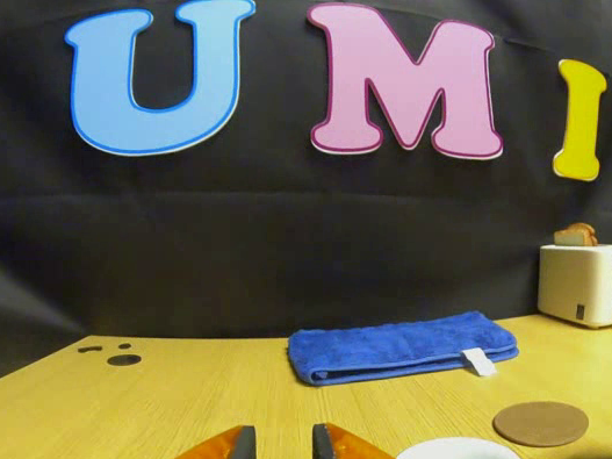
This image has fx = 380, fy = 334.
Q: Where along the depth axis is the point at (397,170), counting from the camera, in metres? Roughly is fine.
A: 0.62 m
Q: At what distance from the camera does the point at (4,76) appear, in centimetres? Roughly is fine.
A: 46 cm
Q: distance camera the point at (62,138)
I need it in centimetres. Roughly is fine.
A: 51 cm
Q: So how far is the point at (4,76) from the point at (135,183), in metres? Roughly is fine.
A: 0.38 m
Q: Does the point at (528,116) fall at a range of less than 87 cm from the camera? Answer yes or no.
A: yes
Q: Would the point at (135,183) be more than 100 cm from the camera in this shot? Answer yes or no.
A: no
